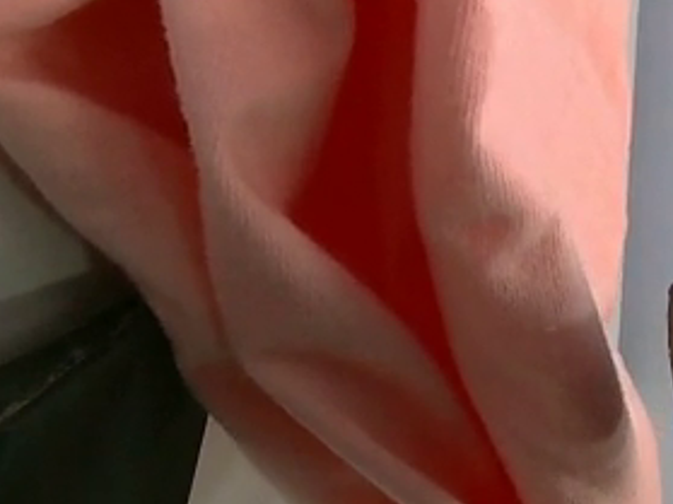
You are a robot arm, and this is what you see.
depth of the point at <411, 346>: 0.109 m
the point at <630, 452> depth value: 0.122 m
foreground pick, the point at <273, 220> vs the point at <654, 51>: the point at <273, 220>
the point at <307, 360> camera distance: 0.110 m
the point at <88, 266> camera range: 0.133 m
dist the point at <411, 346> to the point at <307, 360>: 0.012 m
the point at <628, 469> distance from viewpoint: 0.123 m
